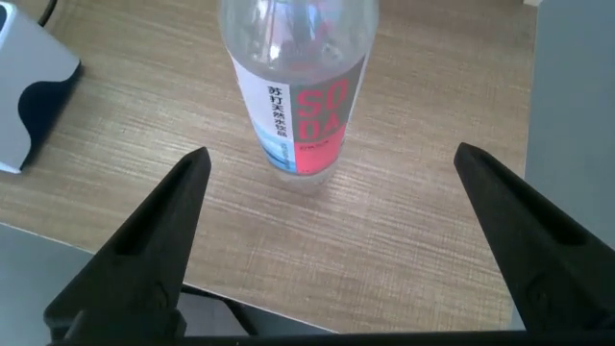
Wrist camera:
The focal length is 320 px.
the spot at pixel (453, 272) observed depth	22.8 centimeters
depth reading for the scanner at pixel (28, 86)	22.9 centimeters
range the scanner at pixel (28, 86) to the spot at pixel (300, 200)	21.9 centimeters
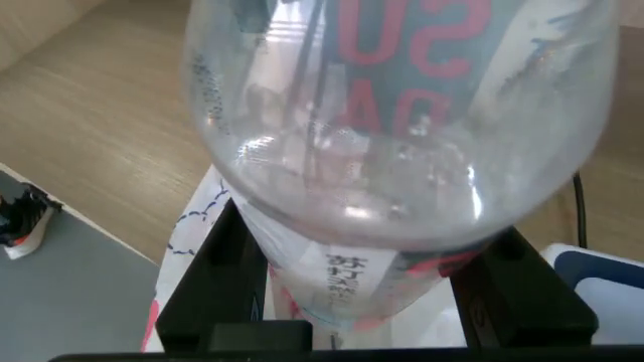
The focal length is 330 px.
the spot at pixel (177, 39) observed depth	49.0 centimeters
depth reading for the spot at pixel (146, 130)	37.9 centimeters
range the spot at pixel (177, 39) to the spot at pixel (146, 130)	18.9 centimeters
